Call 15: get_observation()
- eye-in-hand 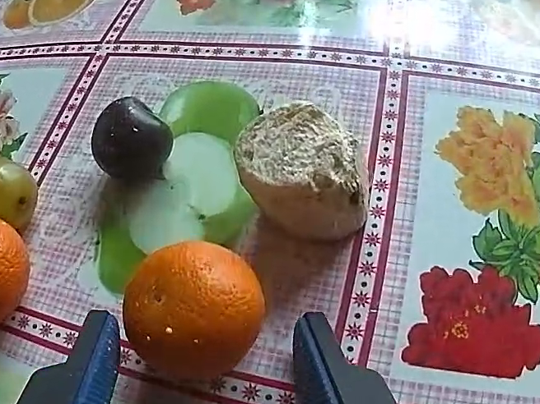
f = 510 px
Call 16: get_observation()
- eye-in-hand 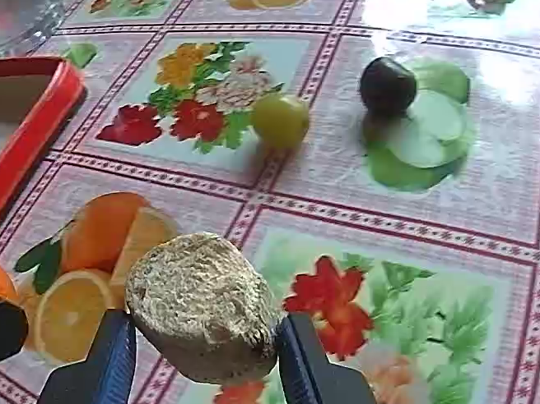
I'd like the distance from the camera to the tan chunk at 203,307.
The estimated depth of the tan chunk at 203,307 from the camera is 111 millimetres.
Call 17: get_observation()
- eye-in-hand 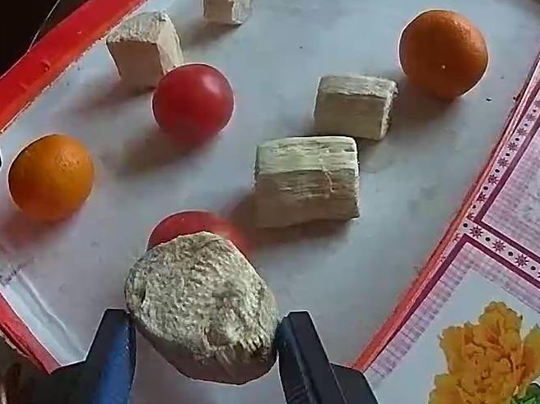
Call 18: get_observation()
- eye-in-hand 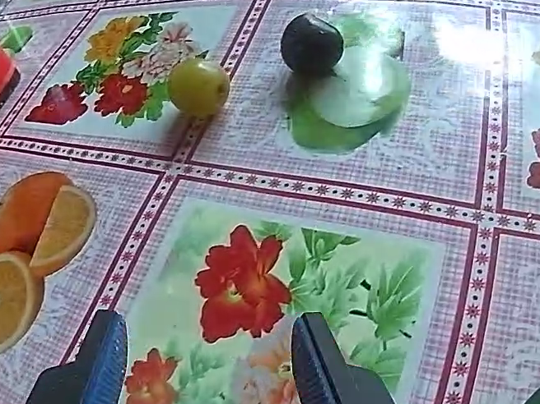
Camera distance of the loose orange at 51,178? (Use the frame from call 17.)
The depth of the loose orange at 51,178 is 185 millimetres.
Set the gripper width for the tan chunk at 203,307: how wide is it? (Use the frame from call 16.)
Side to side, the width of the tan chunk at 203,307 is about 29 millimetres.
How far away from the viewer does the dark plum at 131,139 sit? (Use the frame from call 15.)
The dark plum at 131,139 is at a depth of 158 millimetres.
